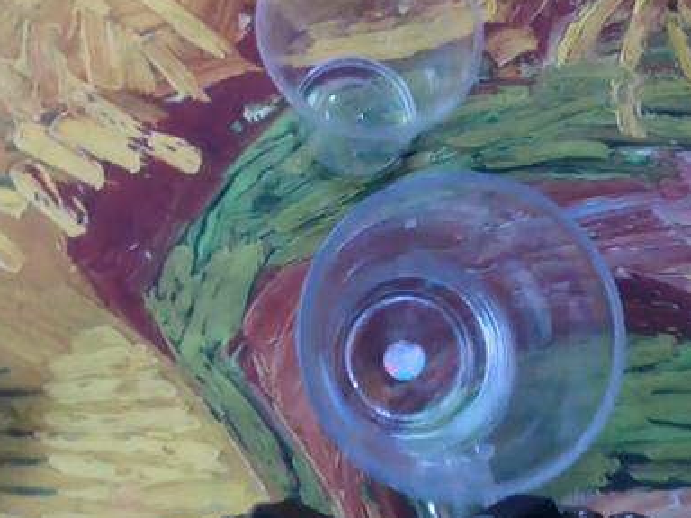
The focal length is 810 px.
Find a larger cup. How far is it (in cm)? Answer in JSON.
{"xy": [367, 27], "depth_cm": 36.5}
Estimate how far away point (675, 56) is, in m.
0.387
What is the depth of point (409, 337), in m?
0.342
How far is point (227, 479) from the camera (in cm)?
32.7
